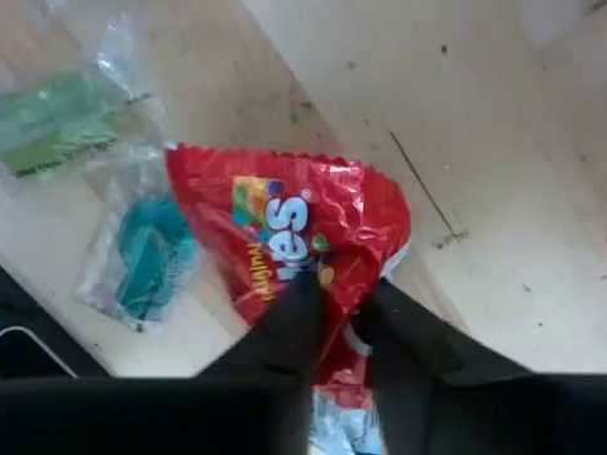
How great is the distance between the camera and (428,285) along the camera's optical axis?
11.3 cm

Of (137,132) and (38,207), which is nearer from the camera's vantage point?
(137,132)

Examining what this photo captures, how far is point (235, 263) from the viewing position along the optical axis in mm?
100

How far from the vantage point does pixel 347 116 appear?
99 mm

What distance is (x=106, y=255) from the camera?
5.48 inches

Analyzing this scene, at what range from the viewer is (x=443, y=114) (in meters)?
0.093

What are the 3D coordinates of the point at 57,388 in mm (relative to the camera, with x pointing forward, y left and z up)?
(36, 22, -14)

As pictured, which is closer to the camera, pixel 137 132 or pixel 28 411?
pixel 28 411

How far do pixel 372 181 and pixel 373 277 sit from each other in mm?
21

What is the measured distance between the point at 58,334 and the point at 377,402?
13.5 centimetres

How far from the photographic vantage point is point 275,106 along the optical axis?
102 millimetres

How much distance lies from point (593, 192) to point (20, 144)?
0.502 feet

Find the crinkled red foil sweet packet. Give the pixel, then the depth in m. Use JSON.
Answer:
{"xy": [283, 247], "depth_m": 0.093}

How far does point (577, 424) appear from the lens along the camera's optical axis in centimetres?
3.6

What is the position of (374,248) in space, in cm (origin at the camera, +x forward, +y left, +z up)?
(8.8, -1.5, -0.4)

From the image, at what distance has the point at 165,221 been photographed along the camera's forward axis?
0.402 feet

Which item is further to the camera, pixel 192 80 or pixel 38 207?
pixel 38 207
